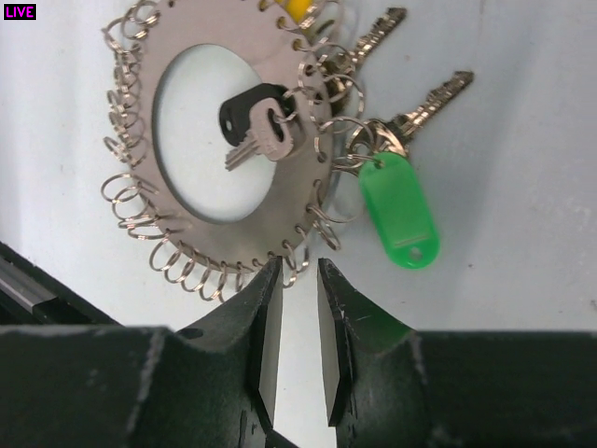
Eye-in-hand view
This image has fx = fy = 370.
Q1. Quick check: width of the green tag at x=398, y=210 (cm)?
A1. ~2.2 centimetres

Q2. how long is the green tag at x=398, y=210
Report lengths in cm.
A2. ~4.9 centimetres

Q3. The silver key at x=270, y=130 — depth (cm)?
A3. ~15.8 centimetres

